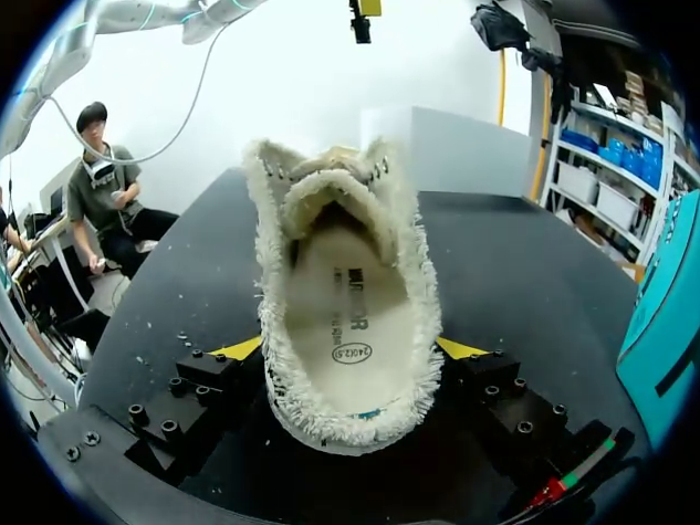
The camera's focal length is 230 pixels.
**Where along the depth axis is the point at (279,93), counting from the camera?
(A) 50.5cm
(B) 243.6cm
(C) 535.0cm
(D) 111.0cm**
D

**In this picture, how far from the camera is the point at (343,132)?
(A) 132.7cm
(B) 88.9cm
(C) 59.6cm
(D) 40.0cm**
A

**Find out if the point at (194,241) is farther than 40cm from the camera
(A) No
(B) Yes**
A

**What is the depth value of the point at (374,214)?
(A) 5.0cm
(B) 19.0cm
(C) 7.7cm
(D) 12.1cm**
D

**Between the point at (216,339) and the point at (520,381), what's closest to the camera?
(A) the point at (520,381)
(B) the point at (216,339)**
A

**Please tell me the depth of the point at (409,129) as seen from the camera.
(A) 19.1cm
(B) 31.3cm**
B

**What's the spatial distance between the point at (279,93) and the point at (374,214)?
(A) 265.8cm
(B) 147.9cm**
B

**Please compute the straight-line distance between the point at (520,381) and the point at (343,132).
(A) 154.2cm
(B) 251.0cm**
A

